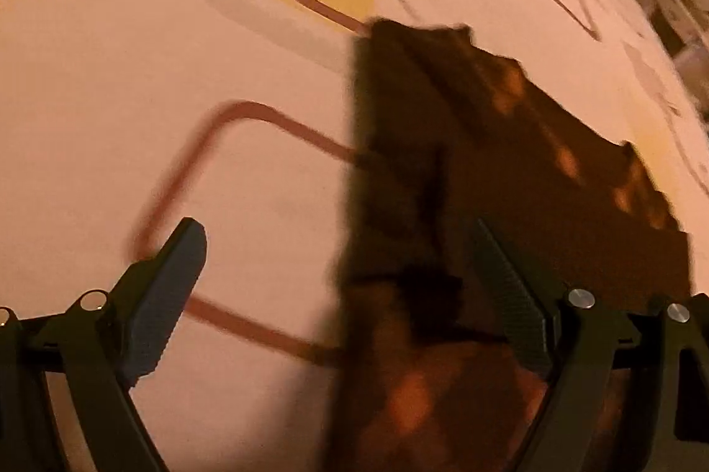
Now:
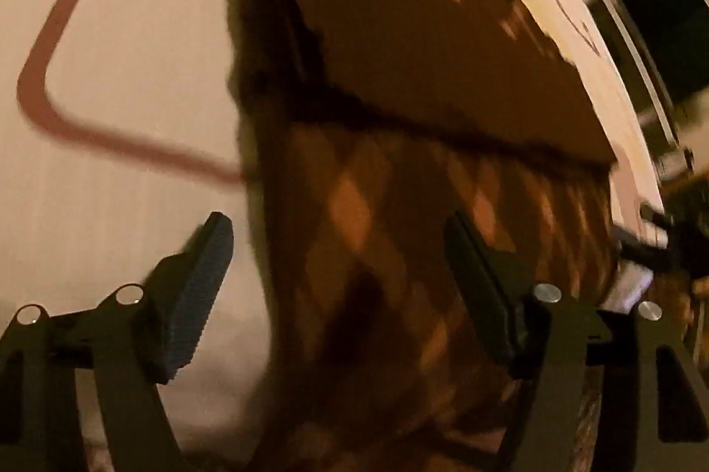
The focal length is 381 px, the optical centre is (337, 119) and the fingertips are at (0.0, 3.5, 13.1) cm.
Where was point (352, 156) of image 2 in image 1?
[428, 355]
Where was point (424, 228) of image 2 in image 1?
[478, 423]
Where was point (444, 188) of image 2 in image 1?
[509, 392]
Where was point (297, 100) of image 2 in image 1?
[394, 296]
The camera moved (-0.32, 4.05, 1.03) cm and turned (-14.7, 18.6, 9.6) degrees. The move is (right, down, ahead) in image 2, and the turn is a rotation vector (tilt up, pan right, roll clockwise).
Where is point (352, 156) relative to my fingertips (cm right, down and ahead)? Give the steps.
Match in image 1: (428, 355)
Lens distortion: too large to triangulate
Estimated depth ≈ 14.1 cm
Right of the camera = (x - centre x) · depth / focal length = (352 - 337) · 14.1 / 381 = 0.6 cm
Down from the camera = (y - centre y) · depth / focal length = (156 - 119) · 14.1 / 381 = 1.4 cm
Offset = (right, down, depth) - fingertips = (0.6, 1.4, 14.1) - (0.0, 3.5, 13.1) = (0.6, -2.1, 1.0) cm
Would the fingertips close on that exact spot? no
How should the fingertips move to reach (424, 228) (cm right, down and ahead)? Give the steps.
Match in image 1: (478, 423)
Lens distortion: too large to triangulate
Estimated depth ≈ 14.8 cm
Right of the camera ≈ 3.6 cm
Down from the camera ≈ 4.4 cm
Offset = (right, down, depth) - fingertips = (3.6, 4.4, 14.8) - (0.0, 3.5, 13.1) = (3.6, 0.9, 1.7) cm
Would the fingertips close on that exact spot? maybe
